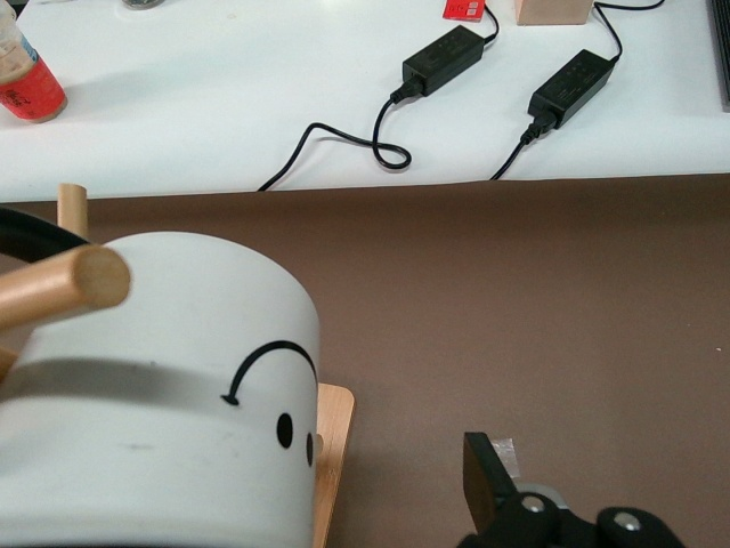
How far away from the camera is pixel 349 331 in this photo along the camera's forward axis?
413mm

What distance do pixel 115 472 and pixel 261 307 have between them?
0.178 feet

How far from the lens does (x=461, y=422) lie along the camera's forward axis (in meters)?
0.369

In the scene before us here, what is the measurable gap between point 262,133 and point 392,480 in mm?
423

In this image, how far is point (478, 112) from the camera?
0.542 metres

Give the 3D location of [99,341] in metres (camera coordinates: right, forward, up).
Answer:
(-0.064, 0.105, -0.015)

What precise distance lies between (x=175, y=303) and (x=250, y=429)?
3.8 centimetres

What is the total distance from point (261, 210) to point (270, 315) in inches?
14.86

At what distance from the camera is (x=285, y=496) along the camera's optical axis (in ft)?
0.347

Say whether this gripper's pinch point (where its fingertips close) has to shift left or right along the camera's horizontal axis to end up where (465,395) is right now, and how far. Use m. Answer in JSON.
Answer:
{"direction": "right", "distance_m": 0.094}

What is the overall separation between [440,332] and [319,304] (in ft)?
0.388

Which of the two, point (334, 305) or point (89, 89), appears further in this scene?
point (89, 89)

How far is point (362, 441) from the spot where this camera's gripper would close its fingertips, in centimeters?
21.5

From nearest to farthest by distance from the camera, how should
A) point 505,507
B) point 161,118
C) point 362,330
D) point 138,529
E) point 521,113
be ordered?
point 138,529 < point 505,507 < point 362,330 < point 521,113 < point 161,118

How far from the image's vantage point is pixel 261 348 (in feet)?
0.394

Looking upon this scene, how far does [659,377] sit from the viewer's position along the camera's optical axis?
37.4 cm

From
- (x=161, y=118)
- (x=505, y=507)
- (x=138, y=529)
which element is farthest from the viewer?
(x=161, y=118)

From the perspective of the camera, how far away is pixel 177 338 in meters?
0.108

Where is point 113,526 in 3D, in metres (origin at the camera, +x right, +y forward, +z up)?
(-0.048, 0.083, -0.047)

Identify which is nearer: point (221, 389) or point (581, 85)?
point (221, 389)

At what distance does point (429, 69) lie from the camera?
0.543 meters

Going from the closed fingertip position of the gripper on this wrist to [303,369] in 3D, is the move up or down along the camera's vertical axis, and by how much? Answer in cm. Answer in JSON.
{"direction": "up", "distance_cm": 3.5}

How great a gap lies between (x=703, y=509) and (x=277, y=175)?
19.48 inches

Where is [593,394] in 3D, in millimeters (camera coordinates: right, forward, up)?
(191, 372, -98)

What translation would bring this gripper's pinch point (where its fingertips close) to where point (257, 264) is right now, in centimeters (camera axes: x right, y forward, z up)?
(-2.4, -2.8, 6.7)

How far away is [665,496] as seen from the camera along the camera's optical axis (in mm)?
333

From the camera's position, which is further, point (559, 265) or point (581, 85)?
point (581, 85)
